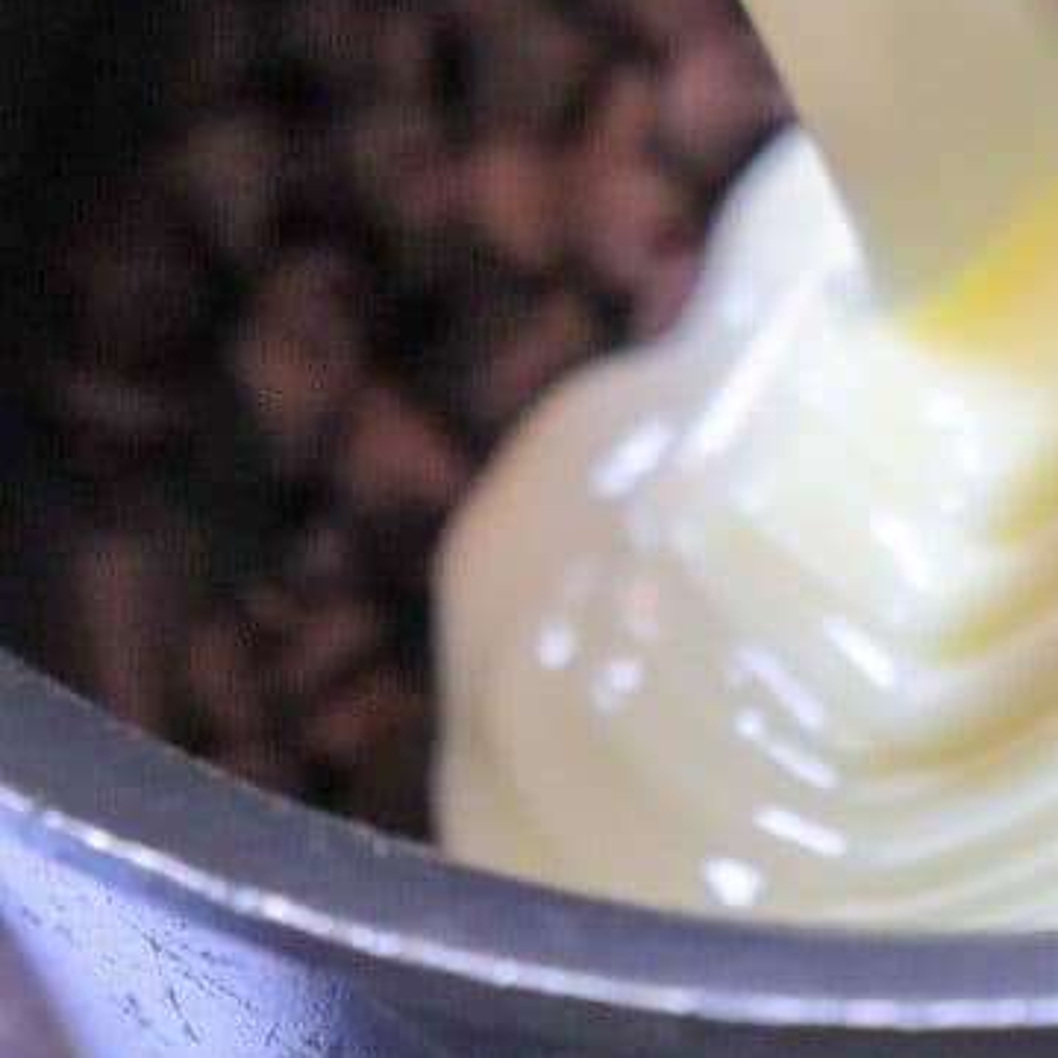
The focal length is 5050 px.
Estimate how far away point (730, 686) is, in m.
0.251
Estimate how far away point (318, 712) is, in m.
0.257
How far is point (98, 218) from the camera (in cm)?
28.3
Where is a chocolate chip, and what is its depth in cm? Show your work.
Position in the image: (301, 354)
Edges: (286, 471), (315, 251)
Apparent size = √((315 − 286)² + (471 − 251)²) = 222 px
Real size ≈ 1.2 cm
Distance = focal length × real size / apparent size = 5050 × 1.2 / 222 = 27.3 cm
